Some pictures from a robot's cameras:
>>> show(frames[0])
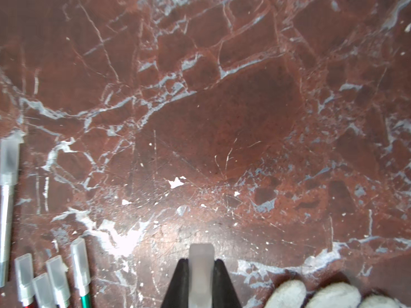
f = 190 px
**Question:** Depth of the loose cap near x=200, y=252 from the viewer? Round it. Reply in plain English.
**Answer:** It's roughly 0.09 meters from the lens.

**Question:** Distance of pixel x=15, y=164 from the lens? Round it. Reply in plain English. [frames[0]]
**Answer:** Close to 0.17 meters.

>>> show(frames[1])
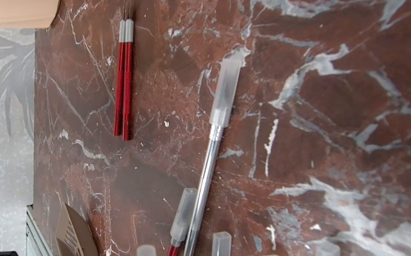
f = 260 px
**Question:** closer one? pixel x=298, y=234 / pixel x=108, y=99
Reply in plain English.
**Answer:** Pixel x=298, y=234 is nearer.

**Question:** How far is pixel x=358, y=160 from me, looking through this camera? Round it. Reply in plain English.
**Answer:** 0.14 meters.

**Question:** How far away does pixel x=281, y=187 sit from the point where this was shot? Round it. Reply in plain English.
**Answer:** Around 0.16 meters.

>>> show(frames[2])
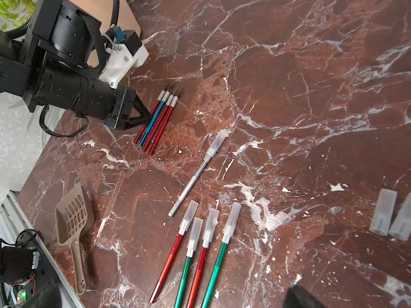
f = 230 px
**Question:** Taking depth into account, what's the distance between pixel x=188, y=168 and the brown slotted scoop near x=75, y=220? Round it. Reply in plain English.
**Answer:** 0.27 meters or so.

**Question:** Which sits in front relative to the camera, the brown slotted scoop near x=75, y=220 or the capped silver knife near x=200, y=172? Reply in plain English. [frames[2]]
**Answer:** The capped silver knife, by the look of it.

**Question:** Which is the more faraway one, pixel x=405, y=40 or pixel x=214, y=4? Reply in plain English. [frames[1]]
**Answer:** It's pixel x=214, y=4.

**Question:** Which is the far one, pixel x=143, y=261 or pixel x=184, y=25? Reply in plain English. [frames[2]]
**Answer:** That would be pixel x=184, y=25.

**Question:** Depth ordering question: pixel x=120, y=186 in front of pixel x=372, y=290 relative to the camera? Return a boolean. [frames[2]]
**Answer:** false

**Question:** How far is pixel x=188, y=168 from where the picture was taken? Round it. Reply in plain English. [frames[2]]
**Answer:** Close to 0.36 meters.

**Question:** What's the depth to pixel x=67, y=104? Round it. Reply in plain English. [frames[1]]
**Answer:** That's 0.38 meters.

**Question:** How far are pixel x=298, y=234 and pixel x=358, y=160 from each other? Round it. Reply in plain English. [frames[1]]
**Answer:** Looks like 0.05 meters.

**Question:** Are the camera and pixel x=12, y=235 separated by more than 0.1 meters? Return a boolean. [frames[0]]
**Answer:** true

